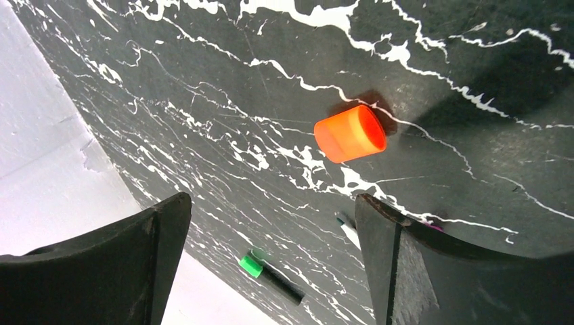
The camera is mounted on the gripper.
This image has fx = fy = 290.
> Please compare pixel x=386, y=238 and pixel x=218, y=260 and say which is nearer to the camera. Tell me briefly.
Pixel x=386, y=238, it seems.
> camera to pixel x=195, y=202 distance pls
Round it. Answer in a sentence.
Its depth is about 17 inches.
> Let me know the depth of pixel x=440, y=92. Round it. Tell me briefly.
Close to 5 inches.
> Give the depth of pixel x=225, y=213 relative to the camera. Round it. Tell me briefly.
About 15 inches.
